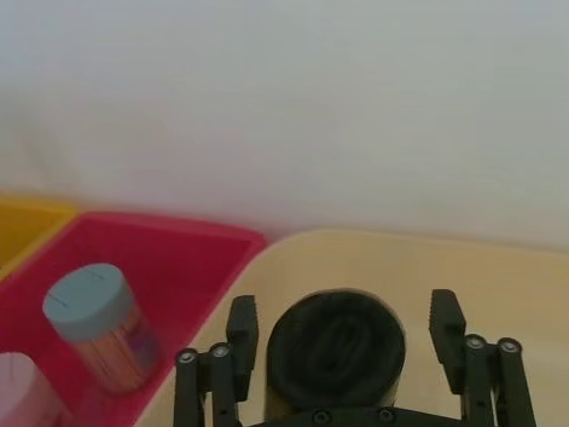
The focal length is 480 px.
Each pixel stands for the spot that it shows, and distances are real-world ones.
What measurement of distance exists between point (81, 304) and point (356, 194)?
19.5 cm

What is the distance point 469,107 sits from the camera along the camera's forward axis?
262 millimetres

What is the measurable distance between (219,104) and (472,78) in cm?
18.0

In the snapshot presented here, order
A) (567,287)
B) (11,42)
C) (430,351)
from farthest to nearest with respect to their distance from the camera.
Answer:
(11,42)
(430,351)
(567,287)

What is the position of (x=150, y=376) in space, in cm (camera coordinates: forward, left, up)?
(34.7, 9.4, -11.6)

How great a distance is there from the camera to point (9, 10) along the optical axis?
387 mm

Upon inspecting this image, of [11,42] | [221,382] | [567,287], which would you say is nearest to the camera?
[221,382]

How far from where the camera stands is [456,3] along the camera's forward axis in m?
0.228

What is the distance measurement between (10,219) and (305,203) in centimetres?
31.4

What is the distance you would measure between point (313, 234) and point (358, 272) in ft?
0.142

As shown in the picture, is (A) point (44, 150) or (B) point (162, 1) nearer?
(B) point (162, 1)

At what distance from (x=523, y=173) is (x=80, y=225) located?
0.360m

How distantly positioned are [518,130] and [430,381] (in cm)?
17.5

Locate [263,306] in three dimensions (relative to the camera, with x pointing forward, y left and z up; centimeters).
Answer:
(32.7, 1.3, -6.3)

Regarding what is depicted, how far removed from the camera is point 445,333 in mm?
153

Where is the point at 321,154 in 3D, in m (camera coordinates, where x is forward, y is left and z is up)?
(0.330, -0.027, 0.041)

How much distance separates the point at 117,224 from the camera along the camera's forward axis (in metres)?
0.422

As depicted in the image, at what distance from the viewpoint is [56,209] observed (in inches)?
18.41

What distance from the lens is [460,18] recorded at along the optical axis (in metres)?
0.231

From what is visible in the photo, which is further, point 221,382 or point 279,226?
point 279,226

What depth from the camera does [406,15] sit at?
24.4 cm

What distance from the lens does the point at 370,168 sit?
1.044 ft

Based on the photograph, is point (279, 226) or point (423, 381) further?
point (279, 226)
